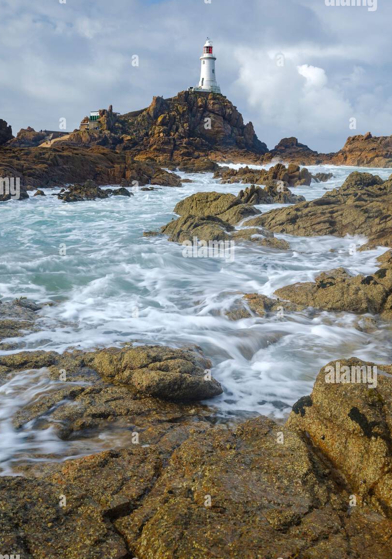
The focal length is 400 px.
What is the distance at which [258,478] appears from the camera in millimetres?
3164

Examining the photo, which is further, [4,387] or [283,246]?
[283,246]

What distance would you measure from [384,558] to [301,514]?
1.80 feet

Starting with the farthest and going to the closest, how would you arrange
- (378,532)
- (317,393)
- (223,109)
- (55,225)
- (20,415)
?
(223,109) → (55,225) → (20,415) → (317,393) → (378,532)

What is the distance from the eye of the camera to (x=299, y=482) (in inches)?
122

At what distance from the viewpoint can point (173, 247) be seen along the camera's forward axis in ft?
48.2

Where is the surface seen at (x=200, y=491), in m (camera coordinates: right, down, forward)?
(0.03, 1.58, 3.02)

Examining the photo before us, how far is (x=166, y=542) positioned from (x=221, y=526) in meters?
0.38

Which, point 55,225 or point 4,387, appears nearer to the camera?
point 4,387

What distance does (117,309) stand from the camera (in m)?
8.79

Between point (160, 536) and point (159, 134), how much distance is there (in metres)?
63.8

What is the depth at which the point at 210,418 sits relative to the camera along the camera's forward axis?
15.5 ft

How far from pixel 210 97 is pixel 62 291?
70929 mm

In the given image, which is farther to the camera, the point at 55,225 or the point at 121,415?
the point at 55,225

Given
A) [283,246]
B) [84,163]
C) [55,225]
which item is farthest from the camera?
[84,163]

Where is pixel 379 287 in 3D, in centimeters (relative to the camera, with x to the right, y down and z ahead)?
(381, 16, 824)

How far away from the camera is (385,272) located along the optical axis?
8.66 meters

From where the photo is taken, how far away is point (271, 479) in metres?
3.15

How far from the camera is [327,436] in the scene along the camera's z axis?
3559 mm

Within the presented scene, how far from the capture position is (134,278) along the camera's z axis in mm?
11507

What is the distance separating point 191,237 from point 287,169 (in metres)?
23.6

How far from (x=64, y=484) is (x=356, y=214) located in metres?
14.6

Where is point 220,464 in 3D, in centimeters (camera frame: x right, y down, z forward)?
(20, 152, 332)
